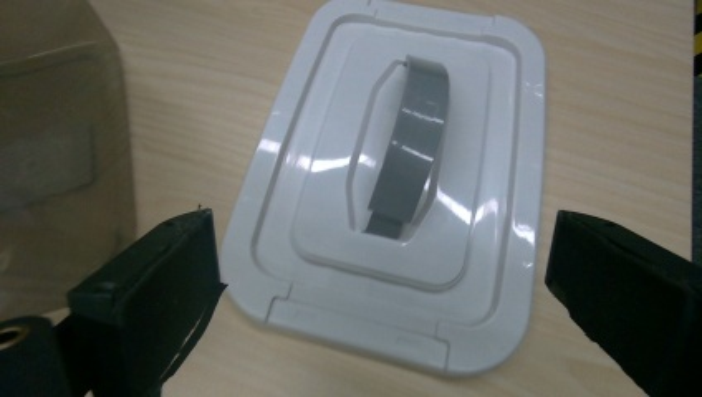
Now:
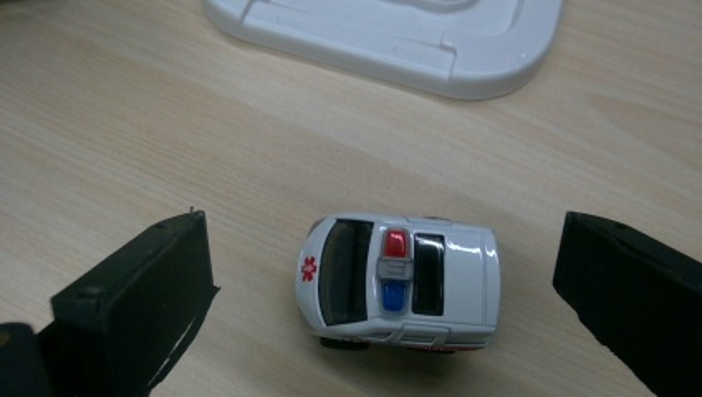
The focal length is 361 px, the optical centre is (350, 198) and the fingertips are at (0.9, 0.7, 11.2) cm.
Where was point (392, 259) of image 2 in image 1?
out of view
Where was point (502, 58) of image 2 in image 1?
[488, 350]
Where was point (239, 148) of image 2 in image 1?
out of view
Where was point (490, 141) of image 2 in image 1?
out of view
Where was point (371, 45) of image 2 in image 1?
[377, 340]
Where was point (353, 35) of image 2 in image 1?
[361, 330]
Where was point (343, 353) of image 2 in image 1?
out of view
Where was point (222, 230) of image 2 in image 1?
out of view
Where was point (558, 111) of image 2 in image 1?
[541, 380]
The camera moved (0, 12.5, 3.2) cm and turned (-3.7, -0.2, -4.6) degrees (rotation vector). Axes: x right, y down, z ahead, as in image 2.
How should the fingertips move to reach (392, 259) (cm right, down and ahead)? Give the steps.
In image 1: out of view, so can't triangulate
Estimated depth ~ 9.5 cm
Right of the camera = (x - centre x) * depth / focal length = (392 - 350) * 9.5 / 361 = 1.1 cm
Down from the camera = (y - centre y) * depth / focal length = (259 - 198) * 9.5 / 361 = 1.6 cm
From the fingertips = (right, down, depth) - fingertips = (1.1, 1.6, 9.5) - (0.9, 0.7, 11.2) = (0.2, 0.9, -1.7) cm
Between the fingers? yes
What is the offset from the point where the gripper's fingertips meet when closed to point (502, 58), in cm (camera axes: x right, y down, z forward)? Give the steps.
In image 1: (488, 350)
Lens distortion: small
With the camera's turn undone = (488, 350) rotated by (3.7, 0.2, 4.6) degrees = (474, 334)
Parallax in y = 334 - 58 = 276 px
Pixels from centre = 334 - 198 = 136 px
Depth = (focal length * move down - pixels from centre * move ahead) / parallax = (361 * 12.5 - 136 * 3.2) / 276 = (4512.5 - 435.2) / 276 = 4077.3 / 276 = 14.8 cm
Right of the camera = (x - centre x) * depth / focal length = (502 - 350) * 14.8 / 361 = 6.2 cm
Down from the camera = (y - centre y) * depth / focal length = (58 - 198) * 14.8 / 361 = -5.7 cm
From the fingertips = (right, down, depth) - fingertips = (6.2, -5.7, 14.8) - (0.9, 0.7, 11.2) = (5.3, -6.4, 3.6) cm
Between the fingers? no
